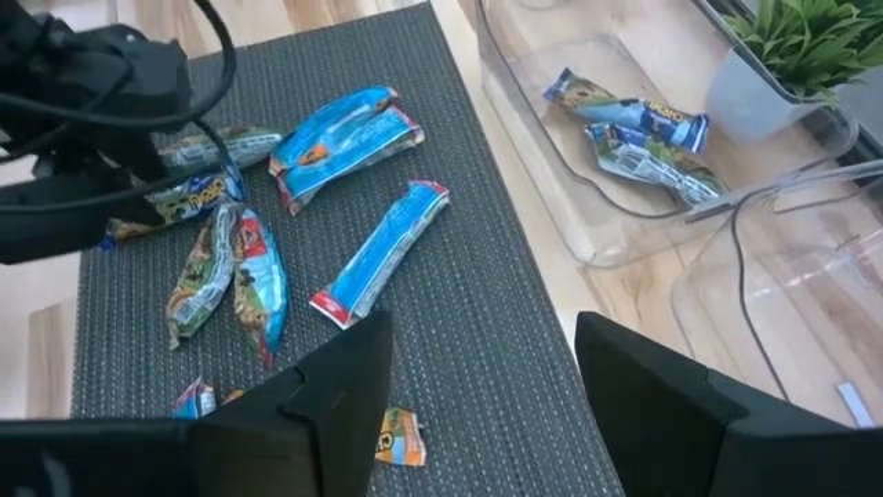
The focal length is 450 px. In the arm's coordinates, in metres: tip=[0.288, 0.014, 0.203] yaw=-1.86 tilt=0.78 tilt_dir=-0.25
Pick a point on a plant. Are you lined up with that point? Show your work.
Plant: pixel (814, 39)
Going straight down, the gripper lands at: (472, 408)
Gap right in the image ~ 0.226 m
Gap up in the image ~ 0.219 m
Image right, in the arm's axes = (cos(yaw), sin(yaw)) = (cos(-1.86), sin(-1.86)) = (-0.285, -0.958)
Image up, in the arm's axes = (-sin(yaw), cos(yaw)) = (0.958, -0.285)
Move = gap right * image right + gap up * image up = 0.226 * (-0.285, -0.958) + 0.219 * (0.958, -0.285) = (0.145, -0.279) m
Target = tip + move = (0.288, 0.014) + (0.145, -0.279) = (0.433, -0.265) m
Distance to move = sqrt(0.145**2 + (-0.279)**2) = 0.314 m
Lined up (within 0.02 m)? 0.314 >= 0.02, so no
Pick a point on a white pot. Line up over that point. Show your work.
White pot: pixel (749, 109)
Going straight down, the gripper lands at: (472, 408)
Gap right in the image ~ 0.222 m
Gap up in the image ~ 0.218 m
Image right, in the arm's axes = (cos(yaw), sin(yaw)) = (cos(-1.86), sin(-1.86)) = (-0.285, -0.958)
Image up, in the arm's axes = (-sin(yaw), cos(yaw)) = (0.958, -0.285)
Move = gap right * image right + gap up * image up = 0.222 * (-0.285, -0.958) + 0.218 * (0.958, -0.285) = (0.146, -0.275) m
Target = tip + move = (0.288, 0.014) + (0.146, -0.275) = (0.434, -0.261) m
Distance to move = sqrt(0.146**2 + (-0.275)**2) = 0.311 m
Lined up before moving (within 0.02 m)? 0.311 >= 0.02, so no
